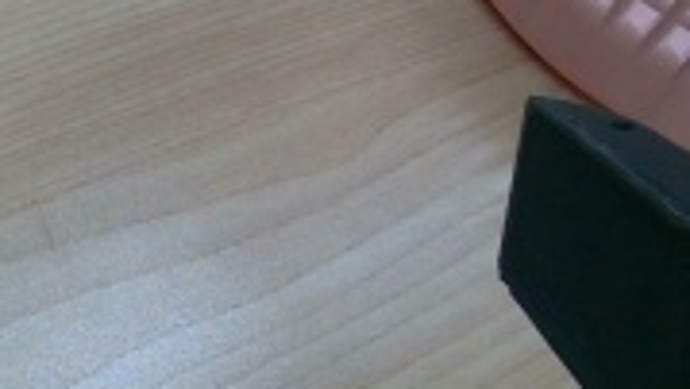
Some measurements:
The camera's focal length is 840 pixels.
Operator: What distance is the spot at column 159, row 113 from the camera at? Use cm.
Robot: 21 cm.
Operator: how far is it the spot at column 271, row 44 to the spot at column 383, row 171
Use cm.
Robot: 5 cm.
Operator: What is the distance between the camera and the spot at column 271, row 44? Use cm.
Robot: 22 cm.
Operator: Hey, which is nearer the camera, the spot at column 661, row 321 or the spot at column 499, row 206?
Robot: The spot at column 661, row 321.
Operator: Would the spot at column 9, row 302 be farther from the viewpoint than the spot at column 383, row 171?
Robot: No.
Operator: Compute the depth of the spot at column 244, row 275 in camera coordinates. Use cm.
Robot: 19 cm.
